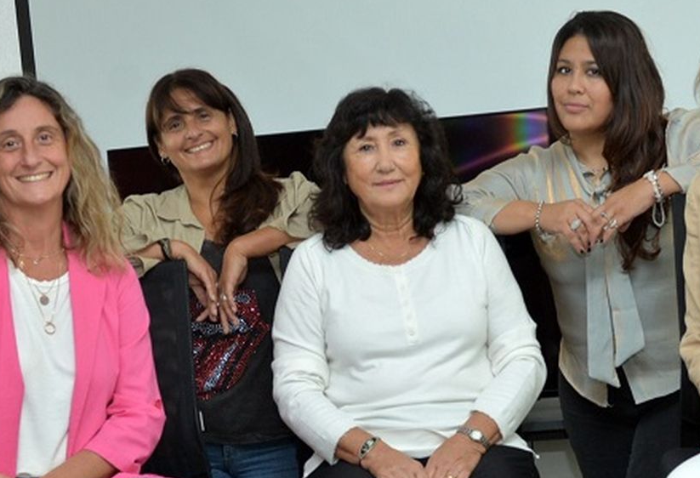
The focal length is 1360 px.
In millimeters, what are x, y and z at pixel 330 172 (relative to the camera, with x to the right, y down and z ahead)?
(-41, -140, 2861)

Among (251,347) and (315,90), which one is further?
(315,90)

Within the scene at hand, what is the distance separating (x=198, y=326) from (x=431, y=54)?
46.7 inches

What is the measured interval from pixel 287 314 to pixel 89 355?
0.44 meters

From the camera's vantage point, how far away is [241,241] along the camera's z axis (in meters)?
2.91

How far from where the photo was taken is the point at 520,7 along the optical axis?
371 centimetres

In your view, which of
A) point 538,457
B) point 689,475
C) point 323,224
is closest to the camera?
point 689,475

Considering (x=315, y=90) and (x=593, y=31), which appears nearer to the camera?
(x=593, y=31)

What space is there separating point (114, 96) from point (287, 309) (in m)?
1.29

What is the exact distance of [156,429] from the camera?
2598 mm

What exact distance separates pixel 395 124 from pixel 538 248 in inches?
16.9

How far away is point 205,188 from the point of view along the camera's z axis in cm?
309

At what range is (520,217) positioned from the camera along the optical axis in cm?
284

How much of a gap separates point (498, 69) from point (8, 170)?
1592 mm

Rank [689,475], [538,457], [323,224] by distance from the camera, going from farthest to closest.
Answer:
[538,457] > [323,224] > [689,475]

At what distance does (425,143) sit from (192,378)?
26.9 inches

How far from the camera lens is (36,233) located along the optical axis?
2.61 meters

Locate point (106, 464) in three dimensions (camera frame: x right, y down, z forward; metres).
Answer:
(-0.45, 0.42, 2.50)

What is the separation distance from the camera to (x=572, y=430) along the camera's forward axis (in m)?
2.94

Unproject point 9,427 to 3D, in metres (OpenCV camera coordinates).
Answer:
(-0.62, 0.34, 2.46)

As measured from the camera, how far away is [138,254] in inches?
114

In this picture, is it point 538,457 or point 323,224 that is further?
point 538,457

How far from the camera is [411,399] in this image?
105 inches
